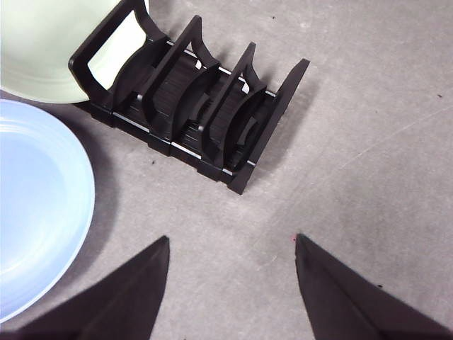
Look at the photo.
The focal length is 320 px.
<question>If the image were rotated a full 360 degrees, which side would the blue plate seen at 46,175 be on, right or left?
A) left
B) right</question>
<answer>A</answer>
<question>Would it be wrong to say the blue plate seen at 46,175 is in the left half of the picture?
A) no
B) yes</question>
<answer>A</answer>
